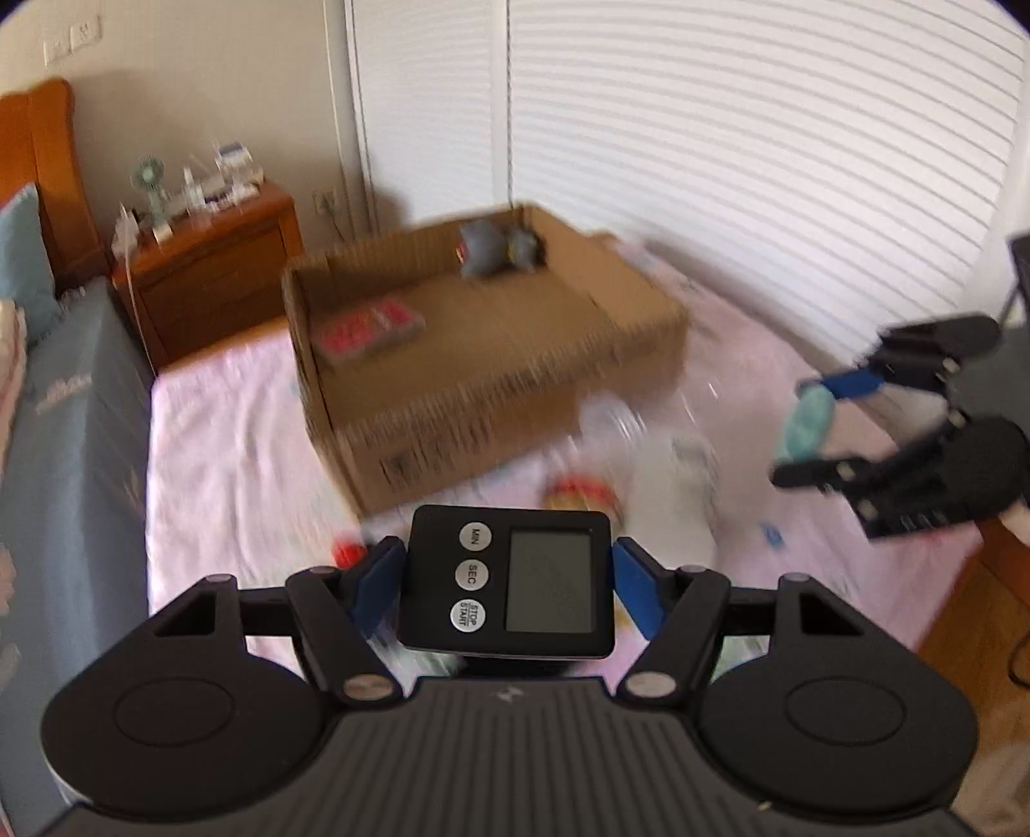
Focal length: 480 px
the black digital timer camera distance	14 cm
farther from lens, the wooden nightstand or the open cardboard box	the wooden nightstand
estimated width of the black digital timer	6 cm
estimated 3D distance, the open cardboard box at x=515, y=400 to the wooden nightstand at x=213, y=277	101 cm
